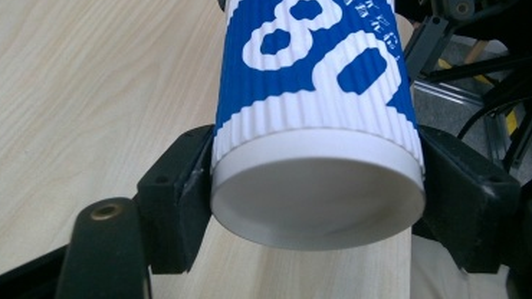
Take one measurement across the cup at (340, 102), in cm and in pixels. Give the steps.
Real size ≈ 5.1 cm
Edge pixels: (219, 102), (411, 102)
Size in the image = 411 − 219 = 192 px
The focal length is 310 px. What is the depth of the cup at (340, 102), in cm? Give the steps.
Depth = focal length × real size / size in the image = 310 × 5.1 / 192 = 8.2 cm
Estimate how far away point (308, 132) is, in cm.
6.6
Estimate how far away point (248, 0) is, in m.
0.093
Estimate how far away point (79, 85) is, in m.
0.245
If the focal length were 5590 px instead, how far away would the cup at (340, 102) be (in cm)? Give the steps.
Depth = focal length × real size / size in the image = 5590 × 5.1 / 192 = 148.5 cm
